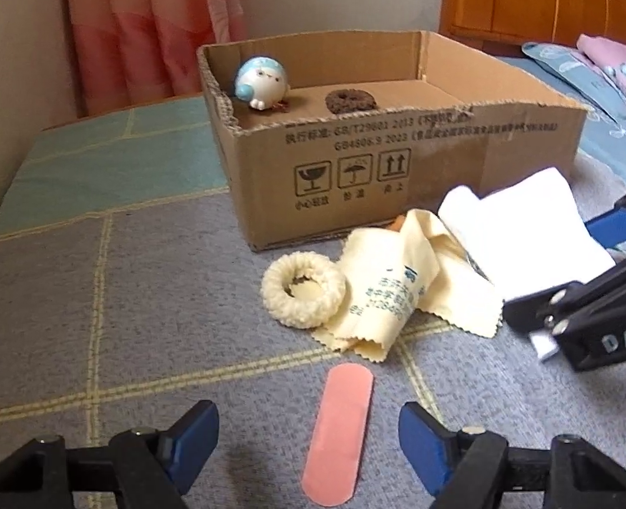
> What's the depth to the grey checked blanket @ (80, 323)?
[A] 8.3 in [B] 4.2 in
[A]
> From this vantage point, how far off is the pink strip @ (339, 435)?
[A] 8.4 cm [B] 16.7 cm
[B]
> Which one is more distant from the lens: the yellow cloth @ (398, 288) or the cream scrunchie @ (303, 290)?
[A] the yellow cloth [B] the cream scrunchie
[B]
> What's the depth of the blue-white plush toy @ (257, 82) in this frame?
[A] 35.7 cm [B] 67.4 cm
[A]
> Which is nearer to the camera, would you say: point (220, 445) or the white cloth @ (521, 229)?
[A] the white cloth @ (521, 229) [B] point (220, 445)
[B]
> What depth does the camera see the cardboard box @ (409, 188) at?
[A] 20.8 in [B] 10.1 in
[B]
